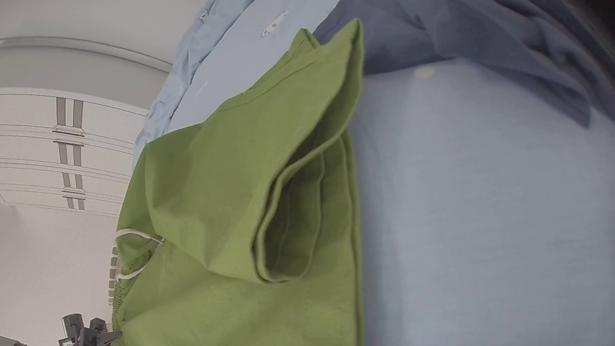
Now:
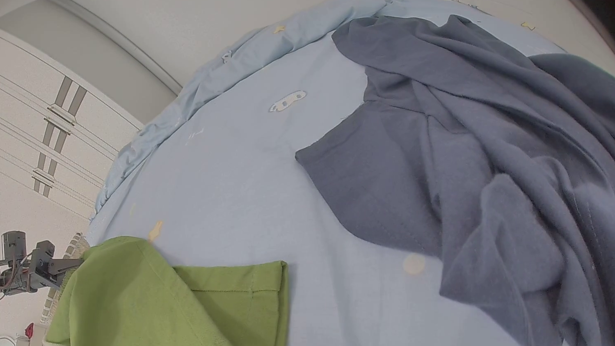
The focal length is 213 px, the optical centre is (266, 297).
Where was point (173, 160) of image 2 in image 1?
[189, 117]
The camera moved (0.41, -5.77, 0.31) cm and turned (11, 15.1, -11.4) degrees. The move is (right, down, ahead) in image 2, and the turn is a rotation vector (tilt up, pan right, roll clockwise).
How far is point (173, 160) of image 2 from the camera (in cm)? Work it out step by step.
Match in image 1: (189, 117)
Lens distortion: too large to triangulate
Depth by eye ≈ 35.4 cm
